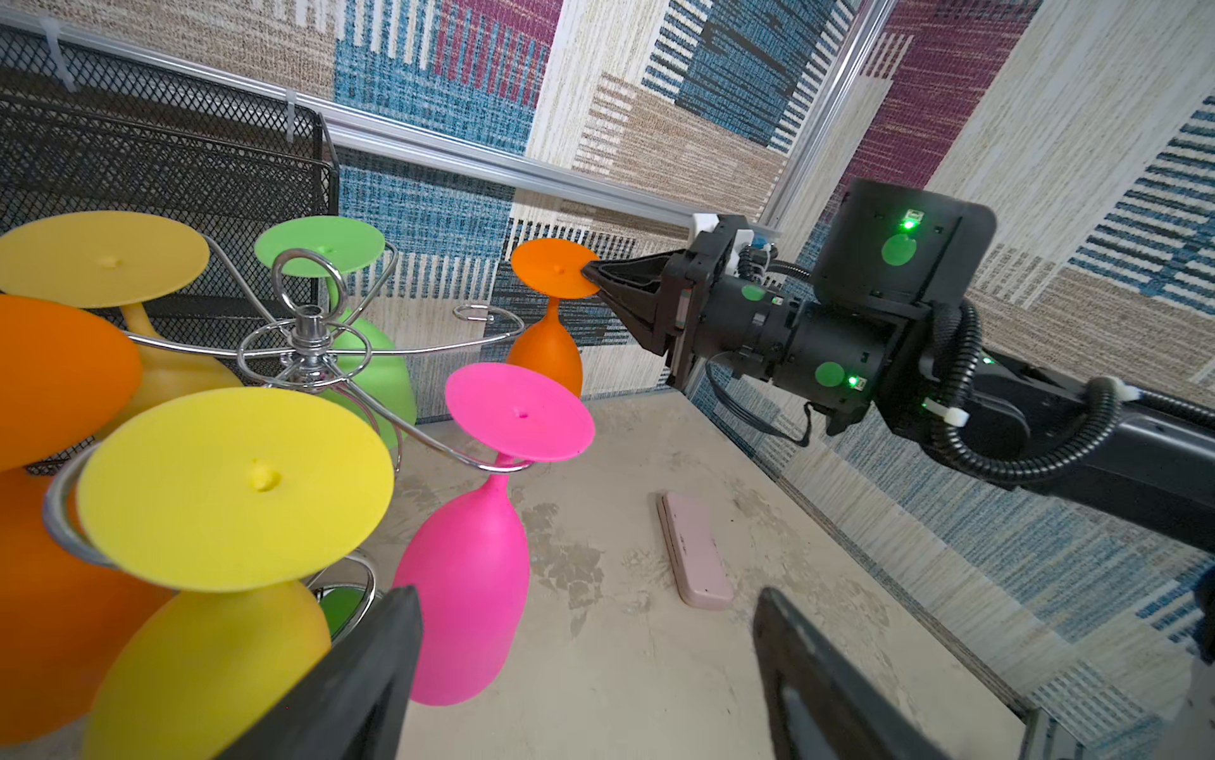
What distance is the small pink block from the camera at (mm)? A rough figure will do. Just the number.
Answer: 586
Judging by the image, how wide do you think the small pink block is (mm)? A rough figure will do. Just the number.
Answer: 71
